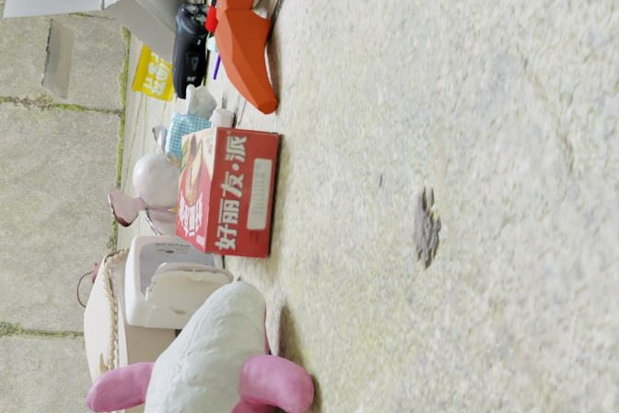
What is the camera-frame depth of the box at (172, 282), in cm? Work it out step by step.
Edge pixels: (124, 279), (233, 279)
True span across the line of sight ≈ 11.9 cm
Span in pixels = 233 - 124 = 109 px
Focal length ≈ 850 px
Distance = focal length × true span / span in pixels = 850 × 11.9 / 109 = 92.8 cm
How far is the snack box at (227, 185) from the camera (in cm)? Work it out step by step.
Edge pixels: (232, 127), (220, 255)
True span across the line of sight ≈ 12.8 cm
Span in pixels = √((232 - 220)² + (255 - 127)²) = 129 px
Distance = focal length × true span / span in pixels = 850 × 12.8 / 129 = 84.3 cm
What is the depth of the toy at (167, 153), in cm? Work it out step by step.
Edge pixels: (203, 87), (155, 233)
True span across the line of sight ≈ 19.4 cm
Span in pixels = √((203 - 155)² + (233 - 87)²) = 154 px
Distance = focal length × true span / span in pixels = 850 × 19.4 / 154 = 107.1 cm
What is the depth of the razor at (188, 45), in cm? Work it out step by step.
Edge pixels: (189, 2), (185, 98)
True span across the line of sight ≈ 13.9 cm
Span in pixels = √((189 - 185)² + (98 - 2)²) = 96 px
Distance = focal length × true span / span in pixels = 850 × 13.9 / 96 = 123.1 cm
